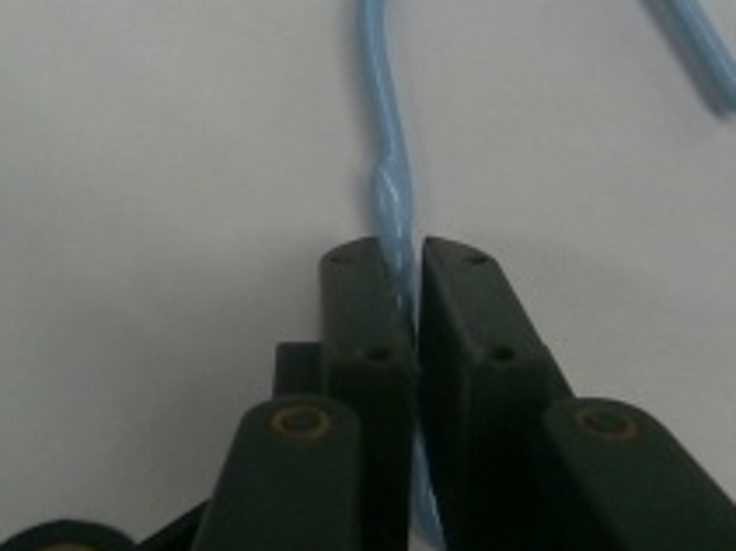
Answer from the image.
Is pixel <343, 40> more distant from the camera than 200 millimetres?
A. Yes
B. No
B
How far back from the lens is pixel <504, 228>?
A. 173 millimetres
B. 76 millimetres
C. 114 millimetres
C
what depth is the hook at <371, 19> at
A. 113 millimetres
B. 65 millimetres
A
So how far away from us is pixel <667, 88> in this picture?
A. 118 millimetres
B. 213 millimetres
A
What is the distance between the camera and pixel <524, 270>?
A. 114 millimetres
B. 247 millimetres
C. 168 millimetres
A
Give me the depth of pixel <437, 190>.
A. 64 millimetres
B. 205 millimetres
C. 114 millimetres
C
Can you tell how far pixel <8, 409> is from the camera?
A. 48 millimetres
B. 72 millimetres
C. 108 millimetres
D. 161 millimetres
C
